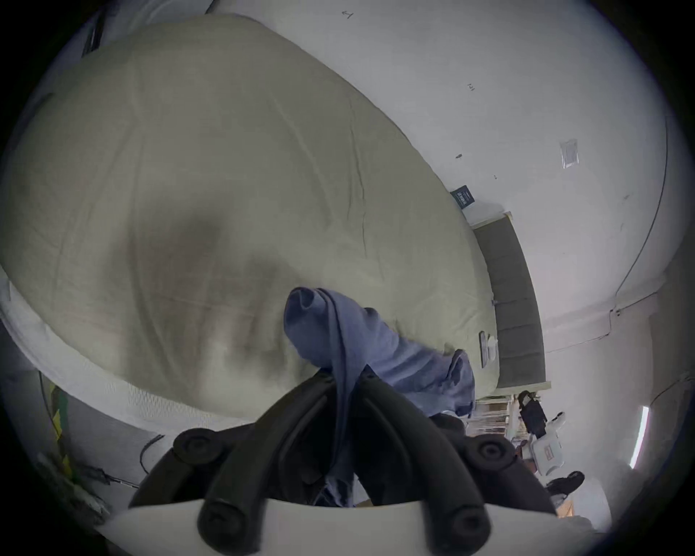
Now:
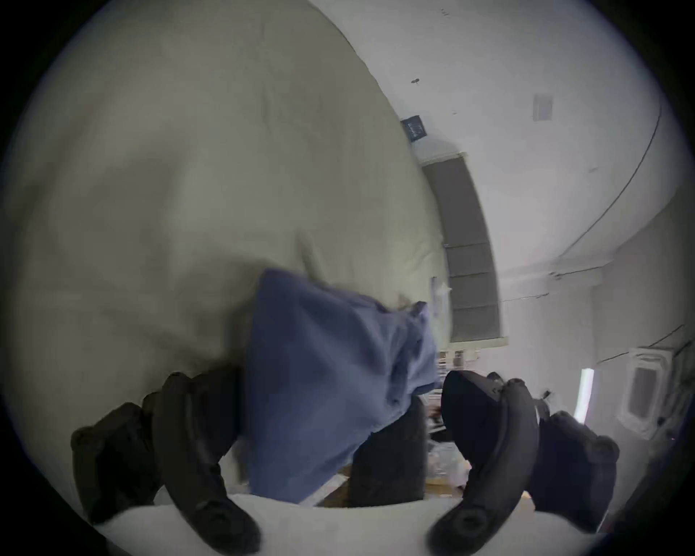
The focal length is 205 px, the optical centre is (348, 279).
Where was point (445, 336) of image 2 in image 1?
[494, 382]
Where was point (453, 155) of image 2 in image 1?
[499, 215]
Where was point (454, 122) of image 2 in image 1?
[496, 185]
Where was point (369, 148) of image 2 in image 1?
[425, 256]
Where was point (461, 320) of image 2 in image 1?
[507, 367]
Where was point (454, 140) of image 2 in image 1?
[499, 202]
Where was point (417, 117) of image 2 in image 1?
[465, 187]
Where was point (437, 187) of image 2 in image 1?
[487, 248]
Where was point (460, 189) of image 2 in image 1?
[506, 248]
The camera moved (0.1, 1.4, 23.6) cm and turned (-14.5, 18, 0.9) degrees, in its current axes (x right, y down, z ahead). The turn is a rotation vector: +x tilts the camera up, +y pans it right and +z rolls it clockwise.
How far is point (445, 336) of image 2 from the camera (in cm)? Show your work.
Match in image 1: (494, 382)
Lens distortion: too large to triangulate
Depth ≈ 85.7 cm
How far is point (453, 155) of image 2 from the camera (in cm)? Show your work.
Match in image 1: (499, 215)
Lens distortion: too large to triangulate
Depth ≈ 109.6 cm
